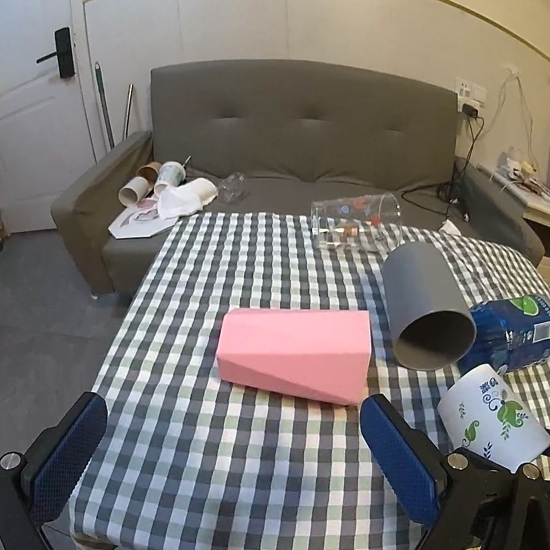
the pink faceted cup near x=294, y=356 width (real):
0.057 meters.
greater camera distance (the grey sofa near x=294, y=130, the grey cup near x=424, y=305):
The grey sofa.
the pink faceted cup near x=294, y=356 camera distance:
0.181 meters.
